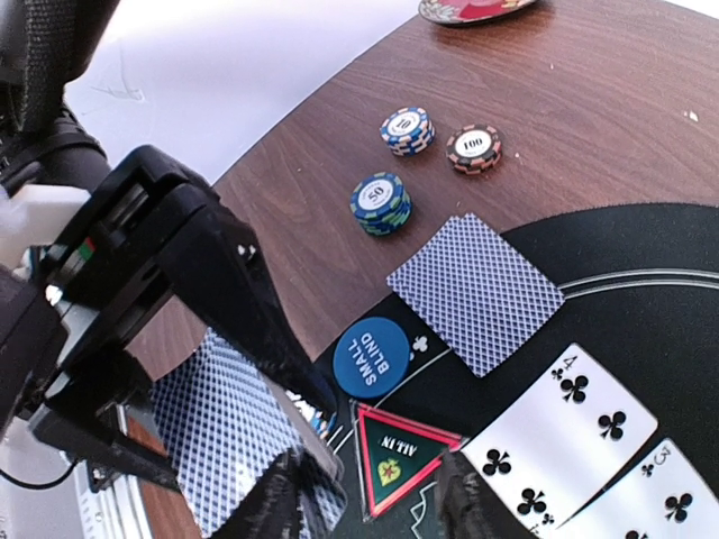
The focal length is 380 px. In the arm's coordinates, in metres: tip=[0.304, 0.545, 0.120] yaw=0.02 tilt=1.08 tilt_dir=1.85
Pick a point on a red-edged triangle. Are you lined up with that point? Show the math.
Red-edged triangle: at (400, 449)
Going straight down, the gripper lands at: (458, 478)
Error right in the image ≈ -0.029 m
Error up in the image ≈ 0.018 m
Image right, in the arm's axes = (cos(yaw), sin(yaw)) = (cos(0.02), sin(0.02)) = (1.000, 0.020)
Image up, in the arm's axes = (-sin(yaw), cos(yaw)) = (-0.020, 1.000)
Move = error right × image right + error up × image up = -0.029 × (1.000, 0.020) + 0.018 × (-0.020, 1.000) = (-0.029, 0.017) m
New position = tip + move = (0.304, 0.545) + (-0.029, 0.017) = (0.275, 0.562) m
Distance to move = √((-0.029)² + 0.017²) = 0.034 m
Lined up (within 0.02 m)? 0.034 ≥ 0.02, so no
